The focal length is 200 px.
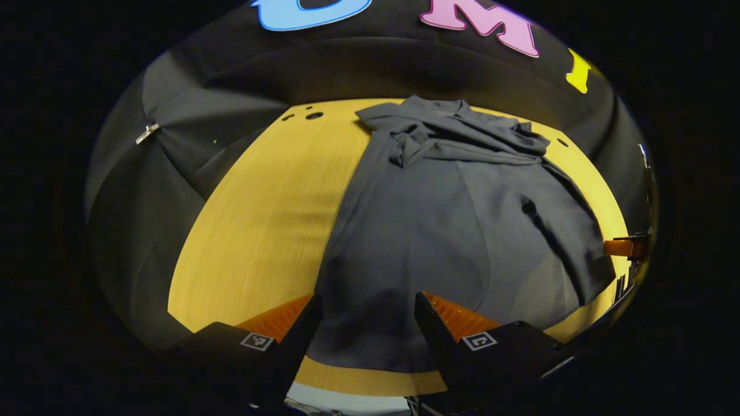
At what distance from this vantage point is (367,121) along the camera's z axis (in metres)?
0.357

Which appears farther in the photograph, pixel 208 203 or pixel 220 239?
pixel 208 203

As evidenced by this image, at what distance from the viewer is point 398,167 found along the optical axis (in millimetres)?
290

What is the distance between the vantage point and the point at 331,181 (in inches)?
11.49

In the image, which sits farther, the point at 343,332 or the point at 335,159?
the point at 335,159

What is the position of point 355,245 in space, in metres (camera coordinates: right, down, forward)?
(-0.016, 0.048, 0.215)

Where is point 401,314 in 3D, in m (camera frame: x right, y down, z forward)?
(0.031, 0.118, 0.159)

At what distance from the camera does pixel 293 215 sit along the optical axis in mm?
253

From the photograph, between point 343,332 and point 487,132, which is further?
point 487,132

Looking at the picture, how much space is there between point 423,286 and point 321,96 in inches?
25.40

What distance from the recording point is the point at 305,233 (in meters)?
0.233

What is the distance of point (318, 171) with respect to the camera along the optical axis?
0.310 m

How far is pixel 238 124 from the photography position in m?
0.506

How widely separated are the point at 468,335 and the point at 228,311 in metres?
0.269

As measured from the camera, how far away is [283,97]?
50.4 centimetres

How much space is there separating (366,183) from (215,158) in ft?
2.047

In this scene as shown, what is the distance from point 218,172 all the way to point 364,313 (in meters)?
0.718

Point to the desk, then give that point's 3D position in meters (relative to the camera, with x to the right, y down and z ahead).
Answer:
[267,220], at (-0.150, 0.020, 0.252)
